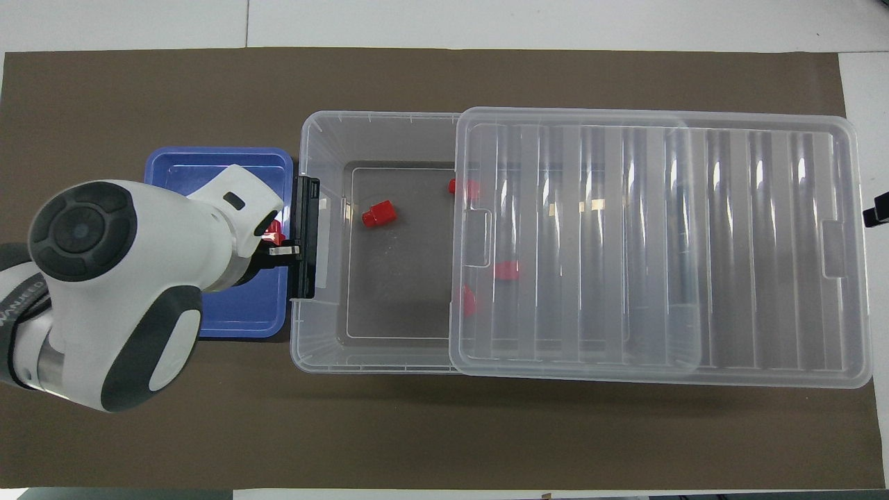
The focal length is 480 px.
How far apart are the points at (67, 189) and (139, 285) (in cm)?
7.8
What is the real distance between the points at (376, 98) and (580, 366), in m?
0.594
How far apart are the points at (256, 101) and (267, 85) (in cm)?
3.7
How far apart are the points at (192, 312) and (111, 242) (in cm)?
10.0
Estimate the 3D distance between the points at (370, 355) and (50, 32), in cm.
87.6
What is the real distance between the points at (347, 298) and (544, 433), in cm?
41.4
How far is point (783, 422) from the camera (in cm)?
81.7
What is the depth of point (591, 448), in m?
0.815
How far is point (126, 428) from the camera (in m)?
0.815
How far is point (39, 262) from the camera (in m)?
0.311
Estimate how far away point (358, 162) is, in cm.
87.8
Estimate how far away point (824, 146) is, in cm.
69.2
